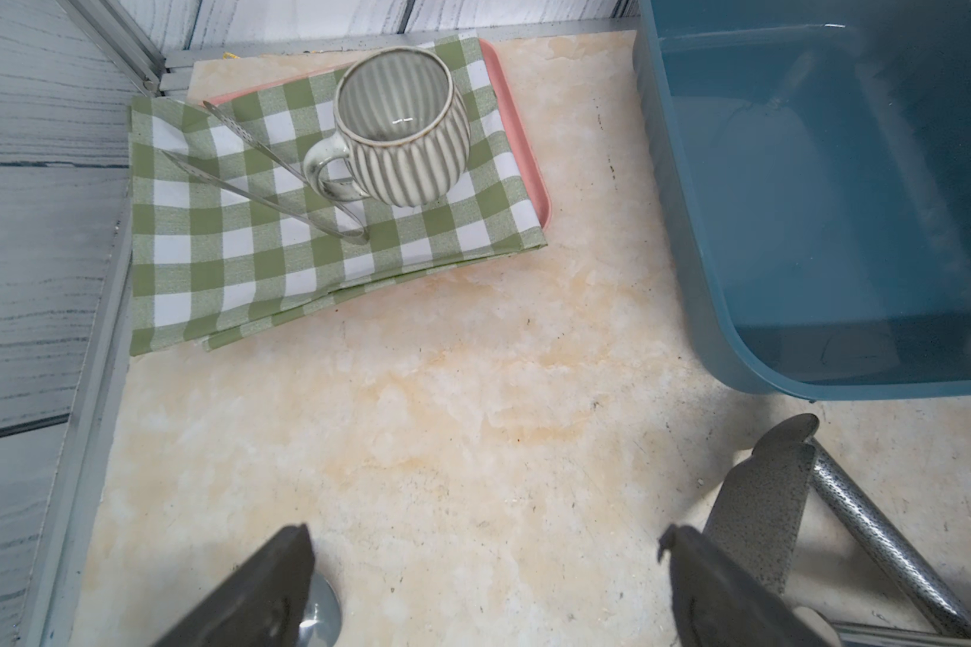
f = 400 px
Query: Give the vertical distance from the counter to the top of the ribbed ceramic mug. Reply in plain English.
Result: It reaches 8.2 cm.
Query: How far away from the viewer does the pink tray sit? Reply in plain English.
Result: Around 33.4 cm.
